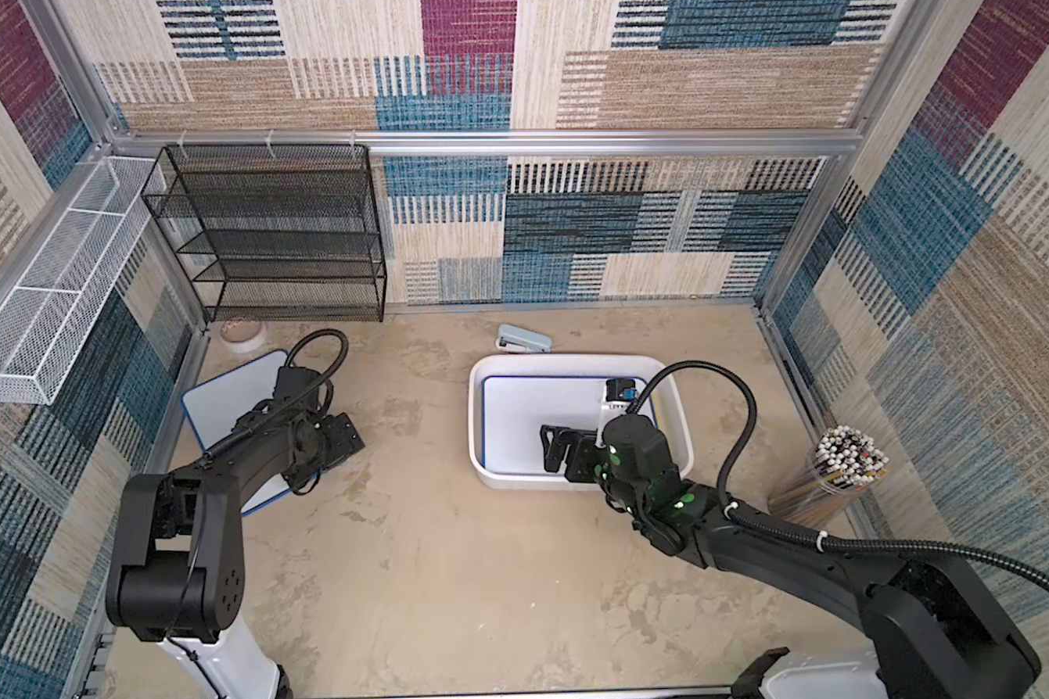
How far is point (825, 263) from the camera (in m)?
1.085
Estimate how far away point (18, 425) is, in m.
0.764
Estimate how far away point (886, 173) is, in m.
0.923
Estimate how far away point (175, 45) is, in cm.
84.7
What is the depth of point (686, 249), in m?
1.183
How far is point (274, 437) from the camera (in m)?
0.660
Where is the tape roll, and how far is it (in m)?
(237, 334), 1.192 m
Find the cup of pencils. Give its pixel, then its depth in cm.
(842, 461), 78.9 cm
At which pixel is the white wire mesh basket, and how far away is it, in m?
(25, 351), 0.716 m
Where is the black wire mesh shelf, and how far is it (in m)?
(262, 232), 1.118 m
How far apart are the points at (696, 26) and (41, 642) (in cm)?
124.3
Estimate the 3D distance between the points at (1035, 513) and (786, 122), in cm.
64.9
